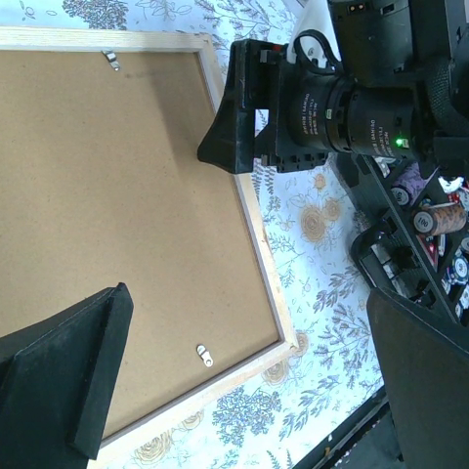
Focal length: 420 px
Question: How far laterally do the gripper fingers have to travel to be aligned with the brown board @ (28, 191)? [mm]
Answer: left by 170 millimeters

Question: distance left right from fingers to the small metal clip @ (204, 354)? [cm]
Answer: left by 4 centimeters

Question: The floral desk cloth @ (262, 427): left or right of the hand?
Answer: right

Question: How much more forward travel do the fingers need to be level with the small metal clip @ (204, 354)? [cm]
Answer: 9 centimeters

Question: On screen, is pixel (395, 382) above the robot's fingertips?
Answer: no

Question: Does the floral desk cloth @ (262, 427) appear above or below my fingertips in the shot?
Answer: below

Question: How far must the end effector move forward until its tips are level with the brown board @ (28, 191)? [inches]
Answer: 6 inches

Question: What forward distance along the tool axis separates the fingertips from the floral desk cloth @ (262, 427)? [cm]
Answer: 5 centimeters

